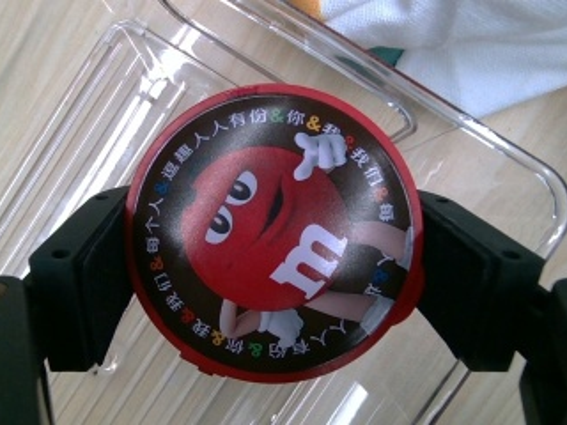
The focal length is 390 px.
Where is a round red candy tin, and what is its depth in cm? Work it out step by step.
Pixel: (271, 216)
Opposite edges: (273, 85), (273, 381)
Size in the image = 381 - 85 = 296 px
True size ≈ 5.9 cm
Distance = focal length × true size / size in the image = 390 × 5.9 / 296 = 7.8 cm
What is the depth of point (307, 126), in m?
0.075
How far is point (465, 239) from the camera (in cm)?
7.3
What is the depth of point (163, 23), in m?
0.166
